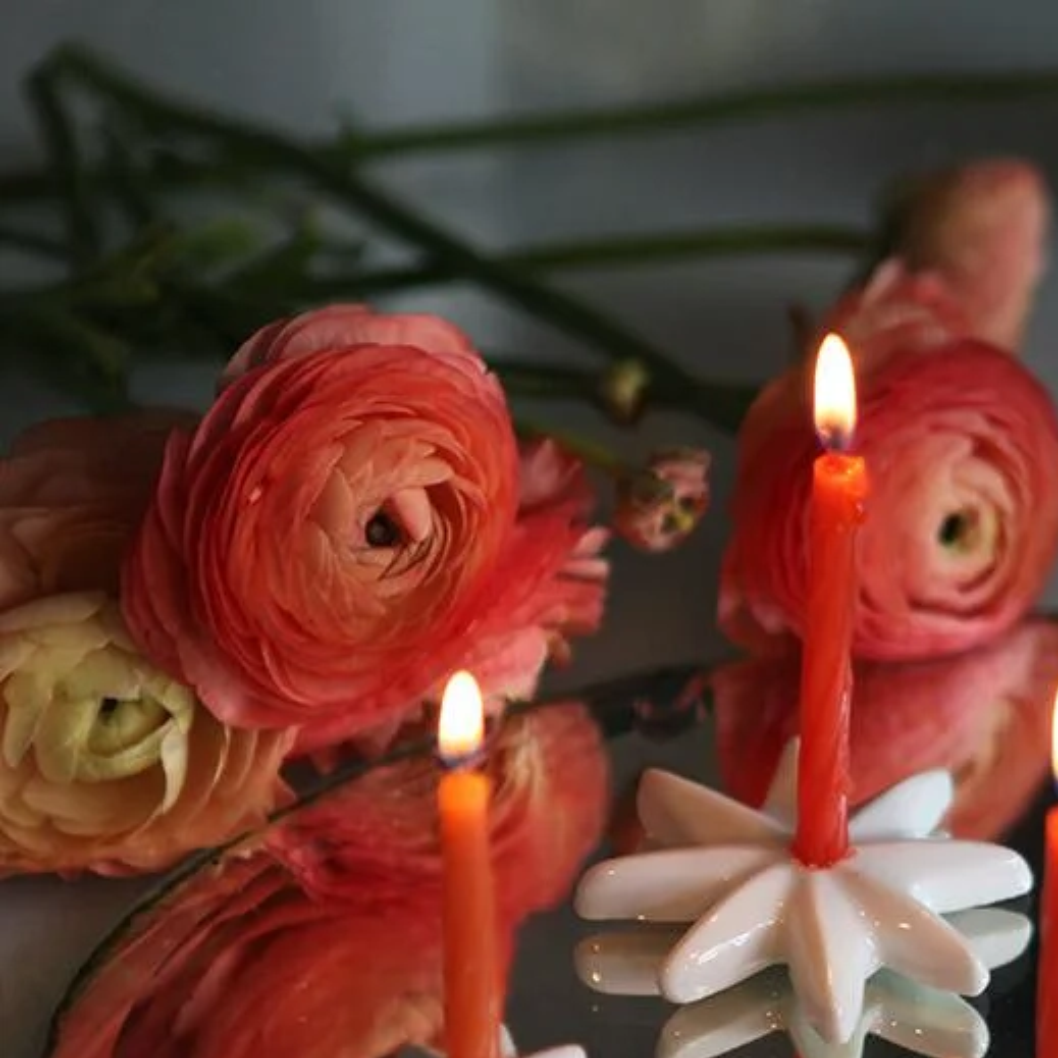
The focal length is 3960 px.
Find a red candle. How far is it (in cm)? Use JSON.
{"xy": [830, 616], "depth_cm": 50.0}
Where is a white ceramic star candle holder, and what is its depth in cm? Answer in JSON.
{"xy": [798, 900], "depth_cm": 50.4}
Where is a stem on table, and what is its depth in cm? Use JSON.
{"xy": [384, 219], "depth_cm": 66.7}
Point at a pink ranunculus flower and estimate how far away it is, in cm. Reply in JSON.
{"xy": [335, 533], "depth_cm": 51.4}
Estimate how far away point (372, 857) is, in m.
0.535
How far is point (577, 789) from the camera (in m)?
0.553
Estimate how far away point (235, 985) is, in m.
0.508
